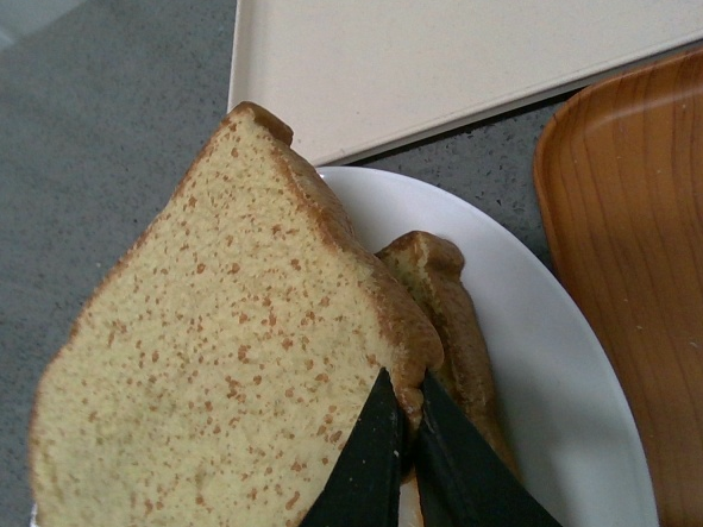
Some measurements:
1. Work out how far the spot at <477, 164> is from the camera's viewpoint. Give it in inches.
7.4
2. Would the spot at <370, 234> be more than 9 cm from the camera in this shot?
Yep
